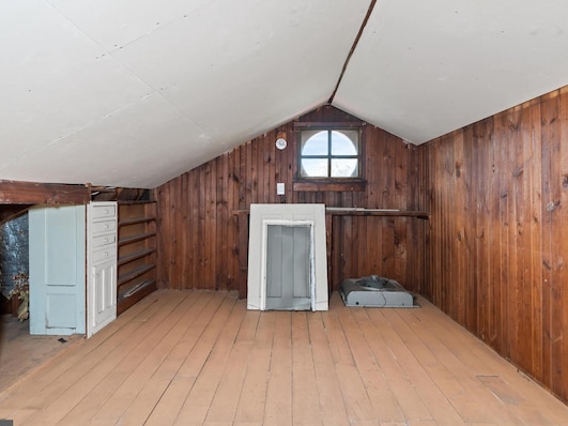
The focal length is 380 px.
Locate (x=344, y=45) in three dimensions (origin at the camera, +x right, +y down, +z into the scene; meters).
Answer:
(0.46, -1.25, 2.89)

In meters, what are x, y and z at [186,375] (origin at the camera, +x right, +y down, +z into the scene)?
(-0.65, 1.09, 2.57)

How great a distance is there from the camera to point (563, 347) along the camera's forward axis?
2207 mm

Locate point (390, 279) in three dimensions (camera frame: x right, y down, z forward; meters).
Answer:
(1.30, 0.82, 4.70)

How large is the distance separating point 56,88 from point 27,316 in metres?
2.89

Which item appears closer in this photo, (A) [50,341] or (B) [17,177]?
(B) [17,177]

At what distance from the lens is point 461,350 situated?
118 inches

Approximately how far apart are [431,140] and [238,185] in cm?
237

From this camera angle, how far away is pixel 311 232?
425cm

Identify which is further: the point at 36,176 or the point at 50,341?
the point at 50,341

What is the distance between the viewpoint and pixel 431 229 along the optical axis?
438cm

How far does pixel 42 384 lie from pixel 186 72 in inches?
83.8

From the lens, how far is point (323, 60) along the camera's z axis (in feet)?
9.99

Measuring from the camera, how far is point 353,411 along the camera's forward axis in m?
2.13

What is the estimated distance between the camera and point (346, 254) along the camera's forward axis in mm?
4893

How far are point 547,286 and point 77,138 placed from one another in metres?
2.94

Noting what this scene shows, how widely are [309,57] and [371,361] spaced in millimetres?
2268

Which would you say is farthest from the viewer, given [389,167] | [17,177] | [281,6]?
[389,167]

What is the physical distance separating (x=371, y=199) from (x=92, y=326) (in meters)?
3.38

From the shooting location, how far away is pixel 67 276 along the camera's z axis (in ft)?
10.6

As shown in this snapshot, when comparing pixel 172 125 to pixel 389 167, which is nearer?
pixel 172 125

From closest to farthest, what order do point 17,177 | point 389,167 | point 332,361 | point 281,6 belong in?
point 281,6 < point 17,177 < point 332,361 < point 389,167

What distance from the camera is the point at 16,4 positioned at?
43.8 inches
